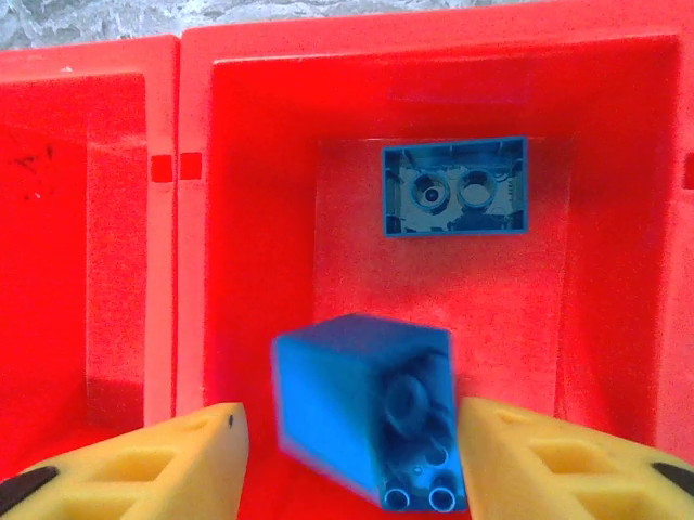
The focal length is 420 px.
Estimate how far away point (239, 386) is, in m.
0.123
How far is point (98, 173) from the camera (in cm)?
20.7
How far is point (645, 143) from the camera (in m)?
0.092
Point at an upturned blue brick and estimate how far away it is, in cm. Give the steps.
Pixel: (454, 186)
Opposite edges: (383, 189), (526, 185)
Span in pixels = sqrt((526 - 383)^2 + (189 - 185)^2) = 143 px
Physical span: about 4.6 cm
Depth = focal length * physical span / span in pixels = 420 * 4.6 / 143 = 13.5 cm
